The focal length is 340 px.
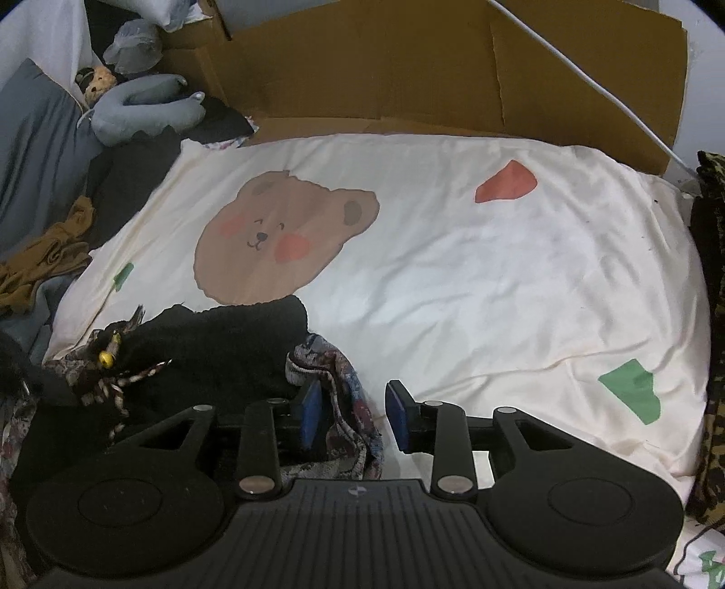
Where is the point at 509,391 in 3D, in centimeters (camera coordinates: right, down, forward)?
(9.6, 5.2, 20.0)

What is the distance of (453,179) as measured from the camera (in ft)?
1.08

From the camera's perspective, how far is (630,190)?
24.4cm

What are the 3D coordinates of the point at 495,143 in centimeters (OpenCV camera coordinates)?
(15.9, -19.8, 34.3)

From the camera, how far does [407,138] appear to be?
0.40 meters

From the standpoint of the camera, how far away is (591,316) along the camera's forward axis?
210 mm

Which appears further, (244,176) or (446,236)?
(244,176)

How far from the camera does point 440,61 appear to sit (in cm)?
34.8

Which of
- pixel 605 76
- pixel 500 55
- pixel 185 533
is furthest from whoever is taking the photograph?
pixel 500 55

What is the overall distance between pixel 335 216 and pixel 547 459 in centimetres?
31.4

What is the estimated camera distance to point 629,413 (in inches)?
6.29

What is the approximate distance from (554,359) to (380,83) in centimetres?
45.6

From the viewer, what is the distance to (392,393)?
0.12 meters

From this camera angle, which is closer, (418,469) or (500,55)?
(418,469)

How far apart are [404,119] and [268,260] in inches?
12.83

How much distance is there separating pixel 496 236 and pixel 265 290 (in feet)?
0.70

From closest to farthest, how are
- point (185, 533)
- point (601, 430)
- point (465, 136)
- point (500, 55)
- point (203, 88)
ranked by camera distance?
point (185, 533), point (601, 430), point (500, 55), point (465, 136), point (203, 88)

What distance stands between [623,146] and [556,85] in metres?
0.11

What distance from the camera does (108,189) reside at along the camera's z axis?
47.4 centimetres

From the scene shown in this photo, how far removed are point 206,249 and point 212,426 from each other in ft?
1.11

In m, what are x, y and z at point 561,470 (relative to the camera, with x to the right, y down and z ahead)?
(0.042, 0.033, 0.055)

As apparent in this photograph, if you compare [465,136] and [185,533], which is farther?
[465,136]

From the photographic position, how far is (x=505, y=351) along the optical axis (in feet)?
0.71
